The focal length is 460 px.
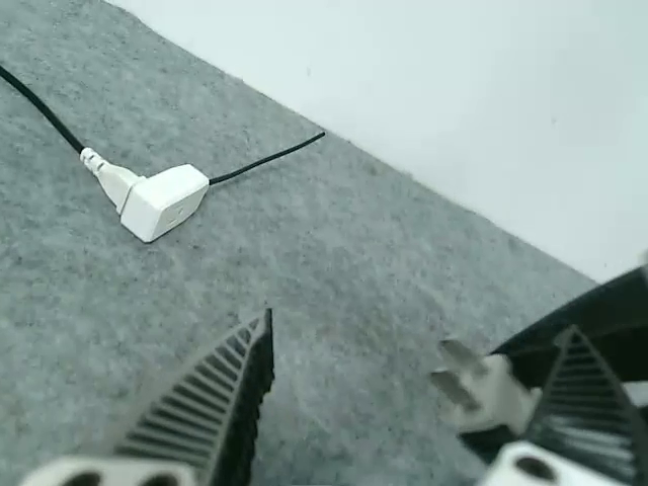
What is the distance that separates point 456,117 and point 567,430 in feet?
1.110

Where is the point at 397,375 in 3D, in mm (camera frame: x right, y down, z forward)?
(43, 68, 235)

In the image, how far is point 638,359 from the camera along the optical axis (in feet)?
0.374

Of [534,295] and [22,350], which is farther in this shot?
[534,295]

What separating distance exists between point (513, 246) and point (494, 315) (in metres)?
0.084

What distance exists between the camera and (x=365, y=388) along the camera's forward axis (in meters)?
0.220

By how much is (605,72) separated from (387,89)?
0.164 m

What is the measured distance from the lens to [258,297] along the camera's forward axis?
0.726 ft

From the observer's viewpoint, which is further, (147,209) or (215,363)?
(147,209)

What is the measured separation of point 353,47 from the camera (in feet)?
1.136

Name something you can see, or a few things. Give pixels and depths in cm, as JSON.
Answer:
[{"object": "held plug", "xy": [476, 385], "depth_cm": 12.2}]

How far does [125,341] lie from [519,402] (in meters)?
0.143

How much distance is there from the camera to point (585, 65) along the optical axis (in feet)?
1.142

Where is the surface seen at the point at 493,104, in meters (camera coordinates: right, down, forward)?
(0.148, -0.112, 0.378)

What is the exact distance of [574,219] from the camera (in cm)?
43.0

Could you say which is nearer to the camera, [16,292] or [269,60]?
[16,292]

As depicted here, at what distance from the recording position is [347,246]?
268 millimetres

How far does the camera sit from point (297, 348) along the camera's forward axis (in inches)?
8.33
